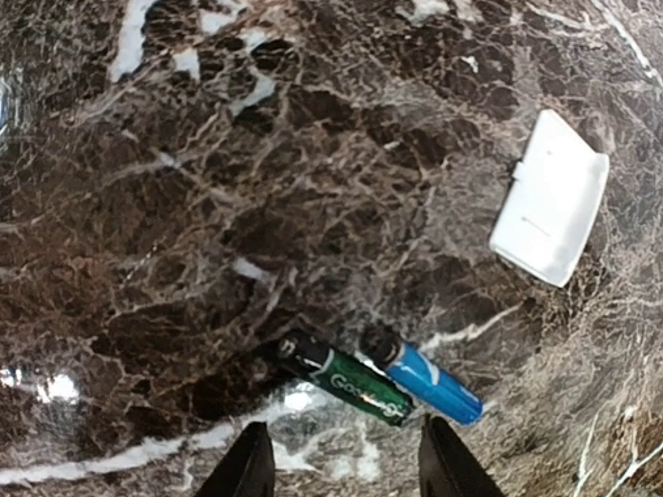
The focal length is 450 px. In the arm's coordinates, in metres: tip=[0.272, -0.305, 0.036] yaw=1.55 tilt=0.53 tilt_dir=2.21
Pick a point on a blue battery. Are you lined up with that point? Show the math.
Blue battery: pixel (392, 356)
Going straight down, the gripper lands at: (314, 399)
Offset right in the image ≈ 0.018 m
Offset up in the image ≈ 0.013 m
Image right, in the arm's axes = (cos(yaw), sin(yaw)) = (cos(1.55), sin(1.55)) = (0.021, 1.000)
Image up, in the arm's axes = (-sin(yaw), cos(yaw)) = (-1.000, 0.021)
Move = offset right × image right + offset up × image up = 0.018 × (0.021, 1.000) + 0.013 × (-1.000, 0.021) = (-0.013, 0.018) m
New position = tip + move = (0.272, -0.305) + (-0.013, 0.018) = (0.259, -0.287) m
Length of the move = √((-0.013)² + 0.018²) = 0.022 m
Lined up (within 0.02 m)? 0.022 ≥ 0.02, so no
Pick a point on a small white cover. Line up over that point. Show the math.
Small white cover: pixel (547, 216)
Going straight down, the gripper lands at: (314, 399)
Offset right in the image ≈ 0.079 m
Offset up in the image ≈ 0.044 m
Image right, in the arm's axes = (cos(yaw), sin(yaw)) = (cos(1.55), sin(1.55)) = (0.021, 1.000)
Image up, in the arm's axes = (-sin(yaw), cos(yaw)) = (-1.000, 0.021)
Move = offset right × image right + offset up × image up = 0.079 × (0.021, 1.000) + 0.044 × (-1.000, 0.021) = (-0.042, 0.080) m
New position = tip + move = (0.272, -0.305) + (-0.042, 0.080) = (0.230, -0.225) m
Length of the move = √((-0.042)² + 0.080²) = 0.090 m
Lined up before the move (within 0.02 m)? 0.090 ≥ 0.02, so no
